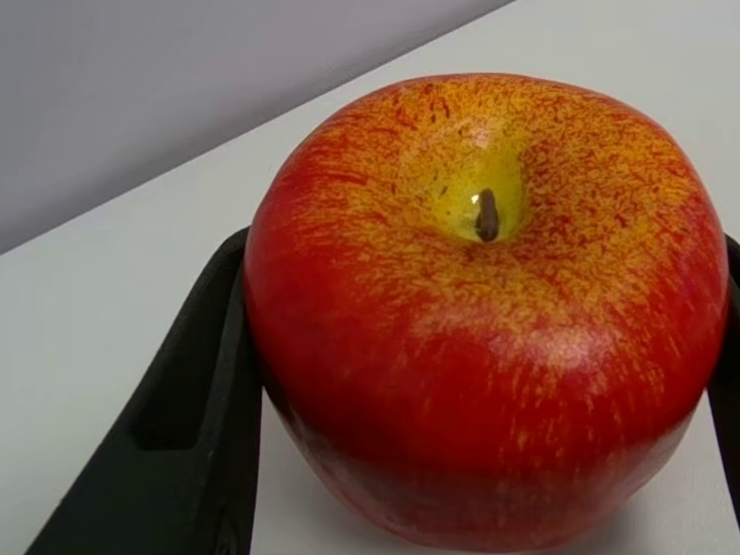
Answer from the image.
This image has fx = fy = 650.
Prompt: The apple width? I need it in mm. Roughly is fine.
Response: 65 mm

